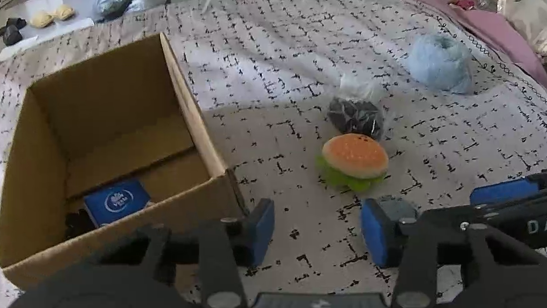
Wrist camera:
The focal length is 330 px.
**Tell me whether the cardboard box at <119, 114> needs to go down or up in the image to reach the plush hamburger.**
down

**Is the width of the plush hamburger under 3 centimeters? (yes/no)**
no

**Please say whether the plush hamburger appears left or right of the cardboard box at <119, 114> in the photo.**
right

